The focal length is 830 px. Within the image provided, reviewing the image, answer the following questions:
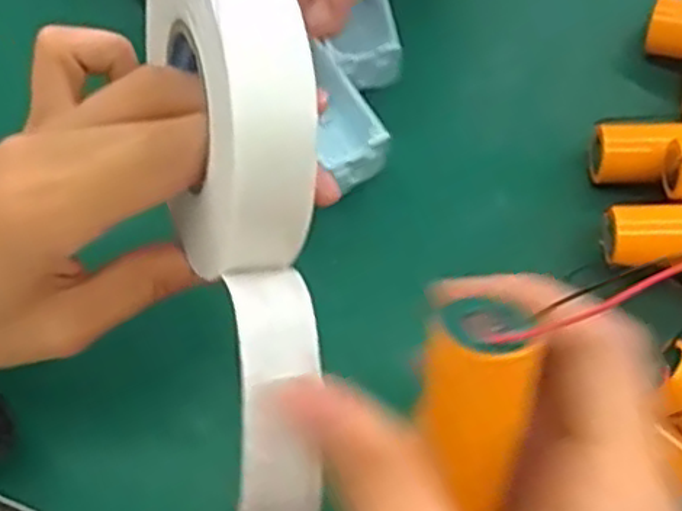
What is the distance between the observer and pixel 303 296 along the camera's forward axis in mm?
207

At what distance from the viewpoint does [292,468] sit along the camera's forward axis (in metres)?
0.194

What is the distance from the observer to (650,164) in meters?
0.314

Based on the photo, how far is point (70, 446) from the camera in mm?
305

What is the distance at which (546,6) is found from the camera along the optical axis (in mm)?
353

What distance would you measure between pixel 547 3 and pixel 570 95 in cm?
4.0

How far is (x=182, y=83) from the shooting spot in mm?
222

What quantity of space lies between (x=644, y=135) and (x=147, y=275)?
0.636ft

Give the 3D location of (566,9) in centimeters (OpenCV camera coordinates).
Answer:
(9.3, -10.1, 35.3)

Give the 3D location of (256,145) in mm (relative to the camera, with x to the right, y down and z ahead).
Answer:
(-18, -23, 181)

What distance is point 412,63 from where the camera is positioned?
348 mm

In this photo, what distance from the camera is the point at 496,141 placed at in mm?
343

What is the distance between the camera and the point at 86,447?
30.6cm

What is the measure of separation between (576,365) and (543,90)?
197 mm

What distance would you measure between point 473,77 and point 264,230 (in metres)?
0.181

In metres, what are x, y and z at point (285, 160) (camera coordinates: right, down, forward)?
(-0.012, -0.021, 0.185)

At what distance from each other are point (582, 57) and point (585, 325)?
20.1cm

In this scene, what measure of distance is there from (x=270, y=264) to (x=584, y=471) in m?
0.089
